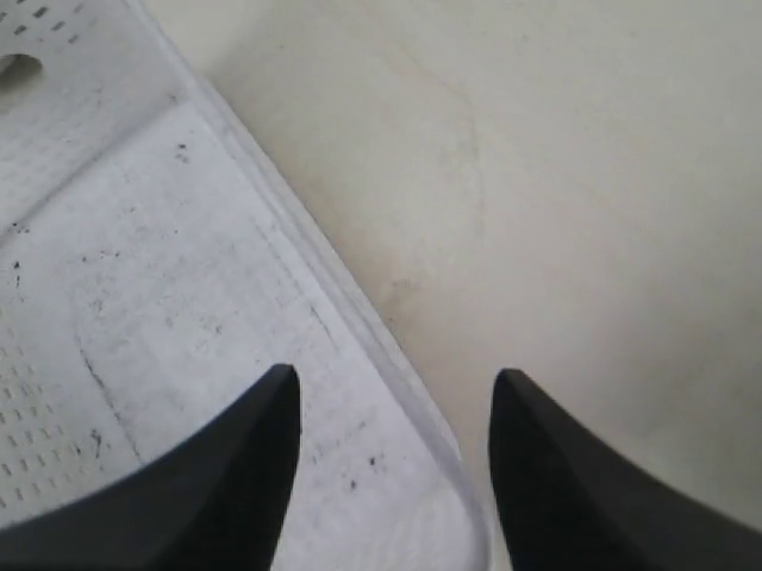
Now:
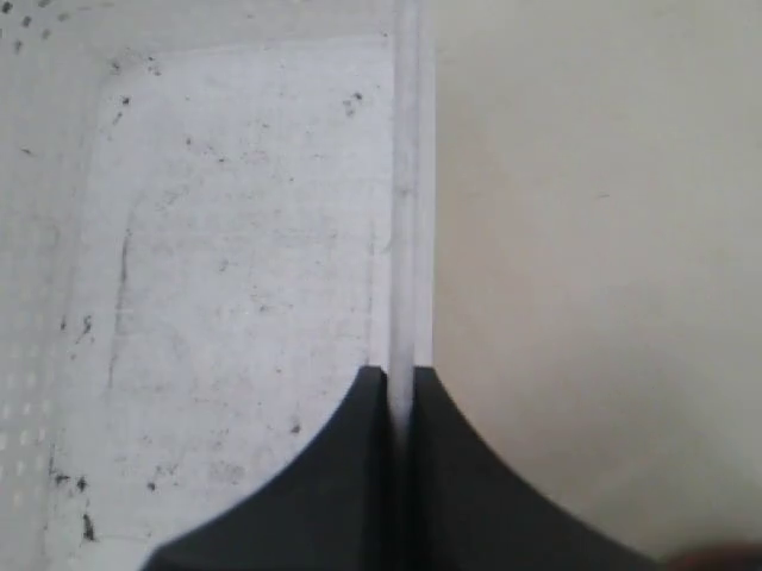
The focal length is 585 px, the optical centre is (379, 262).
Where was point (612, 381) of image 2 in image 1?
[753, 193]
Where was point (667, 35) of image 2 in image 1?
out of view
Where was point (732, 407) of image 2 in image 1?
out of view
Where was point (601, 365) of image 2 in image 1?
[736, 180]
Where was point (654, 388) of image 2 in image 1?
out of view
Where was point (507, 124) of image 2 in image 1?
out of view
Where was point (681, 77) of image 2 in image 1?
out of view
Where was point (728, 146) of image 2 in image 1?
out of view
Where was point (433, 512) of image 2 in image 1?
on the gripper
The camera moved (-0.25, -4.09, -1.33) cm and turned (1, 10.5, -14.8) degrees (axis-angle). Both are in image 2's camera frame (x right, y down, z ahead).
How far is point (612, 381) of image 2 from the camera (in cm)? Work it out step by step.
In image 1: (753, 193)
Lens distortion: small
With the camera's turn undone = (753, 193) rotated by (-1, -10.5, 14.8) degrees = (621, 285)
Shift in y = 285 - 381 = -96 px
Pixels from centre = 285 - 262 = 23 px
Depth = (focal length * move down - pixels from centre * move ahead) / shift = (585 * (-4.09) - 23 * (-1.33)) / (-96) = (-2392.65 - (-30.59)) / (-96) = -2362.06 / (-96) = 24.6 cm
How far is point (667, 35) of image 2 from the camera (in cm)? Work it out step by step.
In image 1: out of view, so can't triangulate
Depth by eye ~ 26.4 cm
